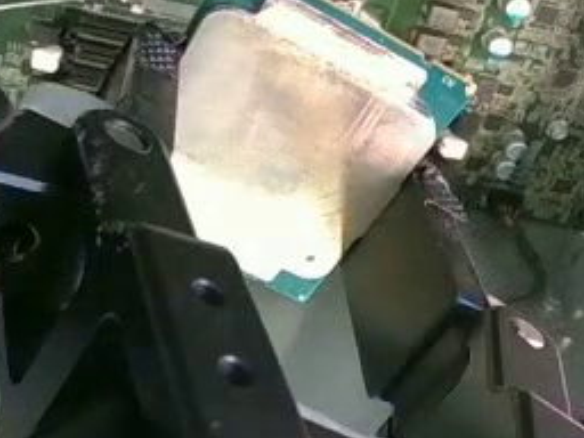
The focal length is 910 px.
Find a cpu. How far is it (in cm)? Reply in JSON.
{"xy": [293, 142], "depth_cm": 14.4}
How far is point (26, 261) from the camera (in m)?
0.109
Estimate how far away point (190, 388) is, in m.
0.073
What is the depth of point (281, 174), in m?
0.148
